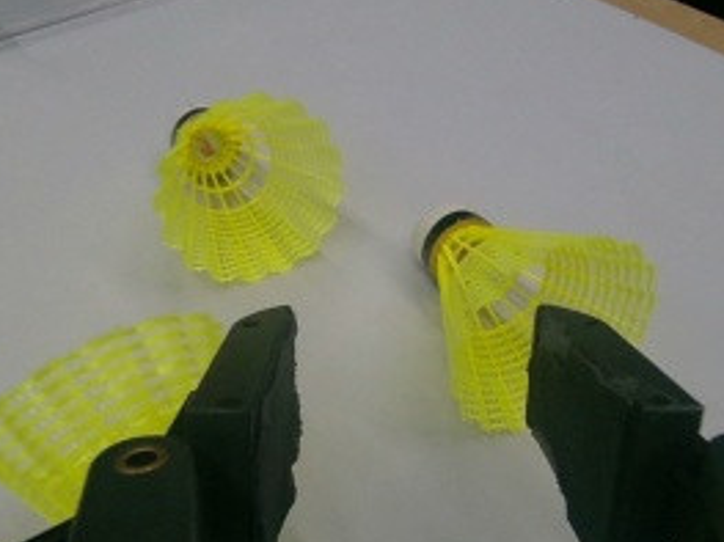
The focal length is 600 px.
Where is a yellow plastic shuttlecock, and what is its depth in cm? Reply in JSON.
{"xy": [251, 166], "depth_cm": 22.9}
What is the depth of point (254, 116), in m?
0.21
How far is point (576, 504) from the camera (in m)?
0.08
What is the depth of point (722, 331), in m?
0.21
